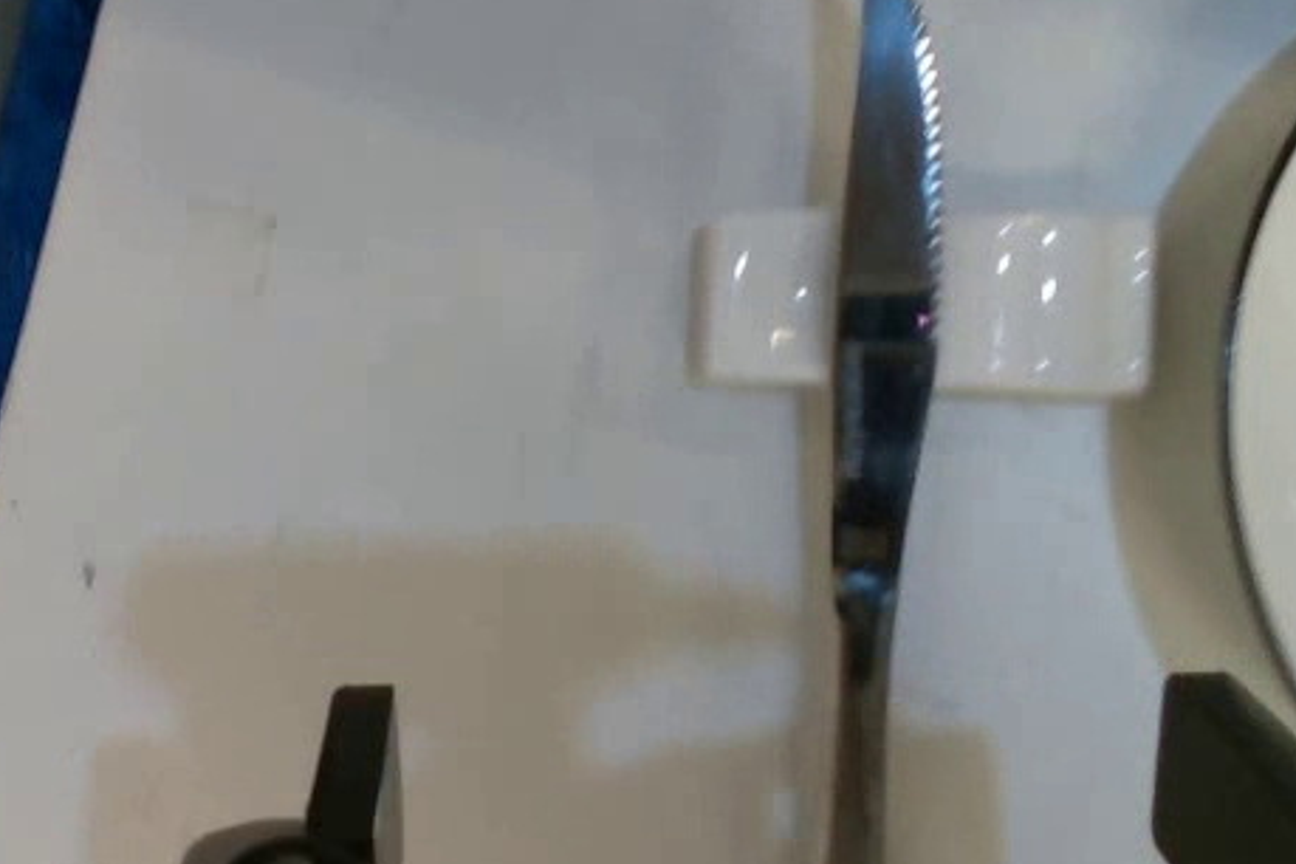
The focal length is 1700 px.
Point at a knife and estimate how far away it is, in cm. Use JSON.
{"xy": [888, 283], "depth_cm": 29.0}
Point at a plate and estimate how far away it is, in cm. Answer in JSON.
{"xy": [1294, 317], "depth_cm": 27.1}
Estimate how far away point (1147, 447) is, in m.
0.299
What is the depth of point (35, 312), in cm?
33.9
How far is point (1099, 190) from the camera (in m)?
0.303
